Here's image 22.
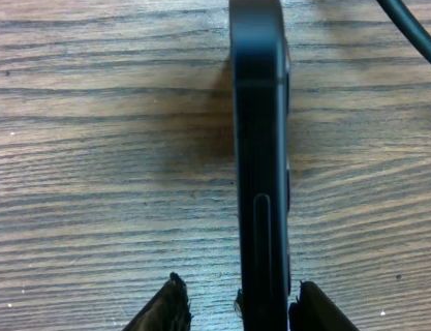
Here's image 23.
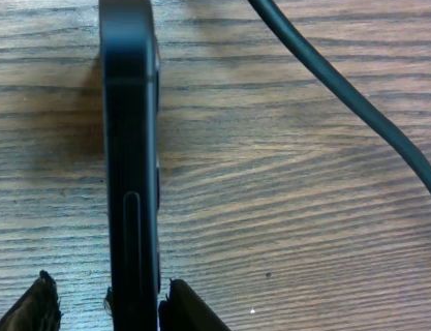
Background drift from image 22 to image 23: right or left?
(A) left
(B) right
(A) left
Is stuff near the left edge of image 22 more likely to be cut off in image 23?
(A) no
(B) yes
(B) yes
